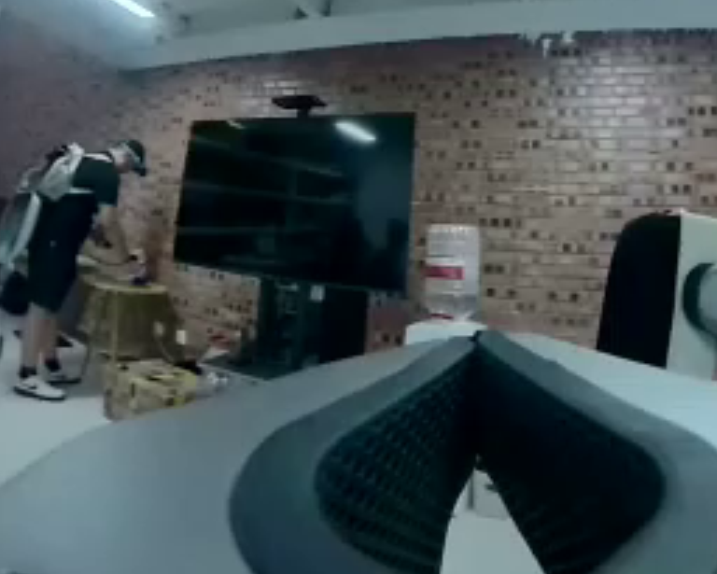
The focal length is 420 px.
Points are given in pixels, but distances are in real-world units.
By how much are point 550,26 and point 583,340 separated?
4.986 feet

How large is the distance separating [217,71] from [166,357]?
5.485ft

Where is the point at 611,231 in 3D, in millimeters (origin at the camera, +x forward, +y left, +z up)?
(1599, -1068, 186)

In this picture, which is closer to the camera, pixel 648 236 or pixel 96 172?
pixel 648 236

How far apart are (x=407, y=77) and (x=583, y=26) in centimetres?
95.3

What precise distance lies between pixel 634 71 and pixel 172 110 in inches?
105.81

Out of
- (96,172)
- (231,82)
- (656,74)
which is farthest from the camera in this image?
(231,82)

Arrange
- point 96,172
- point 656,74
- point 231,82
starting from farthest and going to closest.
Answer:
point 231,82, point 96,172, point 656,74

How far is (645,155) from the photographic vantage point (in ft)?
4.97

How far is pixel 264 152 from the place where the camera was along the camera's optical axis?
165.6 cm

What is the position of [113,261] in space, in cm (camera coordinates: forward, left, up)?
(222.4, 128.2, 6.8)

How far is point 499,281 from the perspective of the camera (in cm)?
179.7

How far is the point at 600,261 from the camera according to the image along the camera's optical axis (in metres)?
1.63

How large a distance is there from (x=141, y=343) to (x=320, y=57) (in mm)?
1812

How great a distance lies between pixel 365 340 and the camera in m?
1.96

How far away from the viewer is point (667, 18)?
4.570ft

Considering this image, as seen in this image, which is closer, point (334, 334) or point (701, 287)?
point (701, 287)

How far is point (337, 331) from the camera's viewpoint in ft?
6.00

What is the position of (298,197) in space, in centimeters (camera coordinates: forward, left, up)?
(160.0, 23.2, 32.5)

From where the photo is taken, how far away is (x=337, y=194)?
152.1 centimetres

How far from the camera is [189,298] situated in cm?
240.6

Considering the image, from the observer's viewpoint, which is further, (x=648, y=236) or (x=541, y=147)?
(x=541, y=147)

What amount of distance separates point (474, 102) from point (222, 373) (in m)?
1.56
